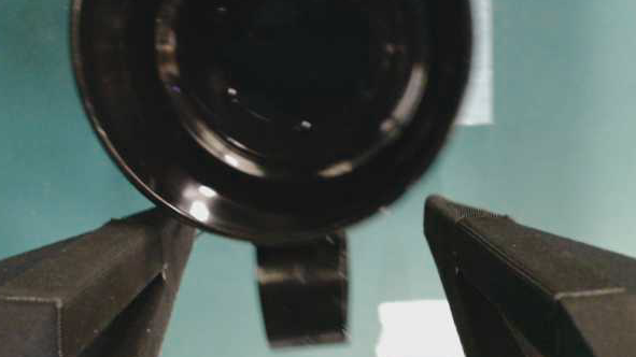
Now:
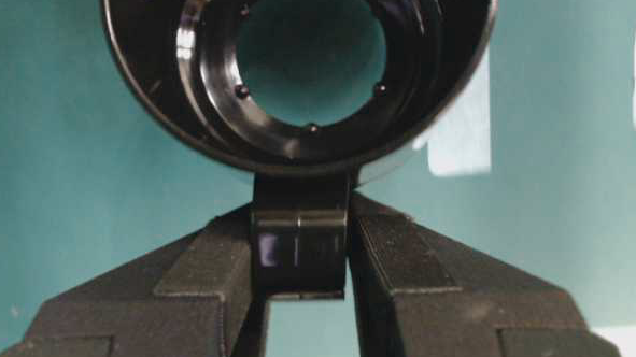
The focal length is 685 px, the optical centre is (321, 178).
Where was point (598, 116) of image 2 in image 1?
[606, 64]
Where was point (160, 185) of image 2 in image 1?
hidden
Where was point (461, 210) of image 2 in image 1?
[462, 163]
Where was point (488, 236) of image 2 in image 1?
[489, 190]
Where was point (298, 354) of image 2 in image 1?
hidden
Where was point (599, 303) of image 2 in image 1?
hidden
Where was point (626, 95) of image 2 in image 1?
out of view
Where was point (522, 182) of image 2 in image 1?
[526, 134]
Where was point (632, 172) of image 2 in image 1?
out of view
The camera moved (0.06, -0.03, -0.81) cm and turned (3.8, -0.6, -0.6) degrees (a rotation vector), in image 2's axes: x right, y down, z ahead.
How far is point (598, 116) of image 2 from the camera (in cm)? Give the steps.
Match in image 1: (606, 64)
Lens distortion: small
Without the rotation = (606, 64) rotated by (-3.8, 0.6, 0.6) degrees = (613, 113)
Disparity in x = 613 − 598 = 15 px
Pixels from centre = 613 − 321 = 292 px
Depth = (focal length × move right − pixels from centre × move ahead) ÷ disparity = (685 × 0.06 − 292 × (-0.81)) ÷ 15 = (41.1 − (-236.52)) ÷ 15 = 277.62 ÷ 15 = 18.5 cm
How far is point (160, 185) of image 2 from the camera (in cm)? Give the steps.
Match in image 1: hidden, so can't triangulate
Estimated depth ≈ 20.3 cm
